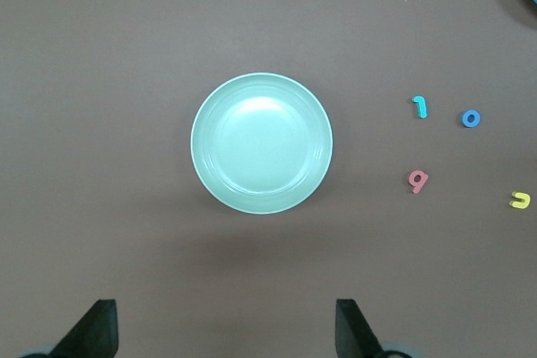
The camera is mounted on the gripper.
Operator: Looking through the gripper camera, what's the vertical distance between the gripper's aim line and the green plate seen at (261, 135)?
1. down 8cm 2. up 8cm
Robot: 2. up 8cm
Operator: Going 20cm along the direction the fingers point: short of the green plate seen at (261, 135) still?
1. Yes 2. No
Robot: 1. Yes
Operator: State whether the green plate seen at (261, 135) appears left or right of the gripper.
1. left 2. right
Robot: 2. right
